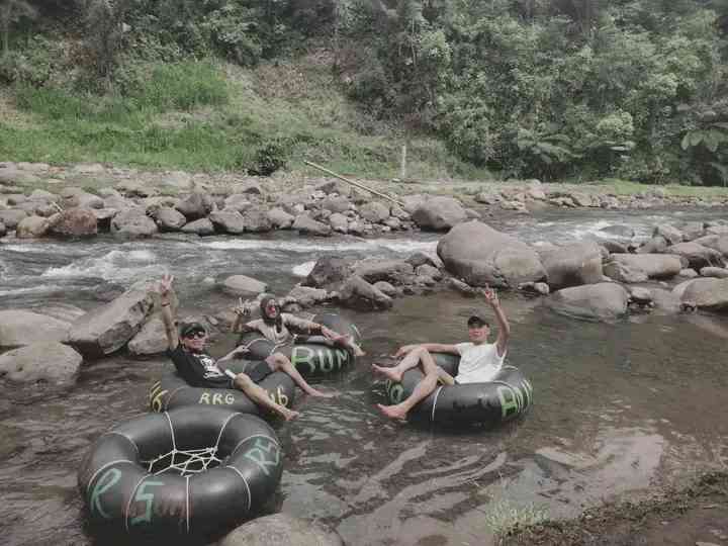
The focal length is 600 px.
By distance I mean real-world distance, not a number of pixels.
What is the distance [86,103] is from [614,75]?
24186 mm

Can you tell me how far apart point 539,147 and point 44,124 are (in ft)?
68.7

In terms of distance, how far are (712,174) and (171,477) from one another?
33.2 meters

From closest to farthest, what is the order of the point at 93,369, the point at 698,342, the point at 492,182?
the point at 93,369 → the point at 698,342 → the point at 492,182

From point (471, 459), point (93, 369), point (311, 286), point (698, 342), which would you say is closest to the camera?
point (471, 459)

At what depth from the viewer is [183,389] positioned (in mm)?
5484

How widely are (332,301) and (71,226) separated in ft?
23.2

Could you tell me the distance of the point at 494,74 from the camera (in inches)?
1186

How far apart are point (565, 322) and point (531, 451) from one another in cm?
463

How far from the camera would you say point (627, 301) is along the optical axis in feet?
34.1

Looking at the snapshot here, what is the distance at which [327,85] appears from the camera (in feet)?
102

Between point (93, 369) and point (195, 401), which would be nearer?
point (195, 401)

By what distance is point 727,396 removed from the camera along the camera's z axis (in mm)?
6770

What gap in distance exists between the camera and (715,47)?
31.4 m

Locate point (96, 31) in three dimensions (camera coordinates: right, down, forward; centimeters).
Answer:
(-1158, -1044, 2605)

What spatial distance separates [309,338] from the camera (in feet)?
23.9

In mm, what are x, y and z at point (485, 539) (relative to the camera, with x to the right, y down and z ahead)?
(838, 1832, 4137)

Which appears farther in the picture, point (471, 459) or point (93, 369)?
point (93, 369)

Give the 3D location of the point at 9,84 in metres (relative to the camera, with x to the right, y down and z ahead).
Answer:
(-14.61, -7.77, 24.80)

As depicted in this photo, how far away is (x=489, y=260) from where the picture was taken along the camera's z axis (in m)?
11.7

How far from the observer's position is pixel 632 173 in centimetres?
2894

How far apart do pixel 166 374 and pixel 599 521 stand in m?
4.38

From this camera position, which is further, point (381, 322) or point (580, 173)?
point (580, 173)
